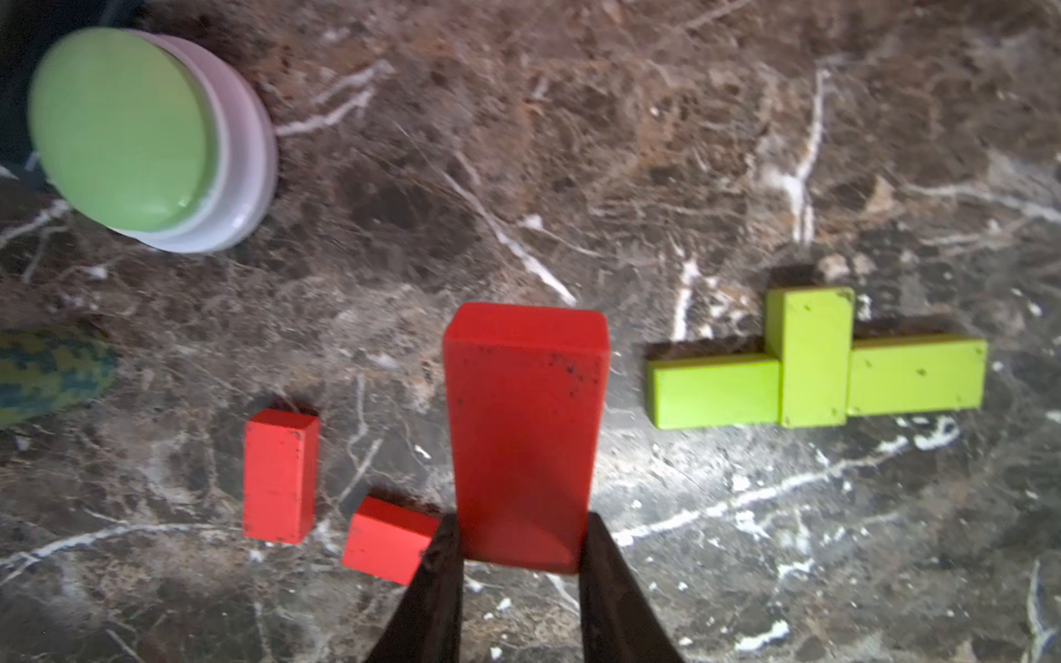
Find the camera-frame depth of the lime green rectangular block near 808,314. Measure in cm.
16.6 cm
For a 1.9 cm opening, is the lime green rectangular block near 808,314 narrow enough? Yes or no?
No
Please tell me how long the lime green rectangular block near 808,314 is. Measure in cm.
6.1 cm
